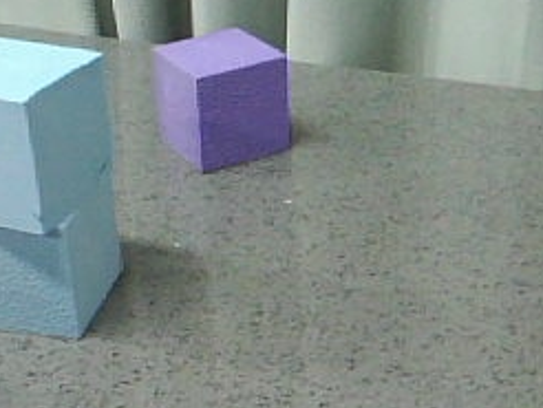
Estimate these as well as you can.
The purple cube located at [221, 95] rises 6.0 centimetres from the table.
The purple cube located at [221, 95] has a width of 7.6 centimetres.
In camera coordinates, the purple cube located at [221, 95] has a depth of 61.1 centimetres.
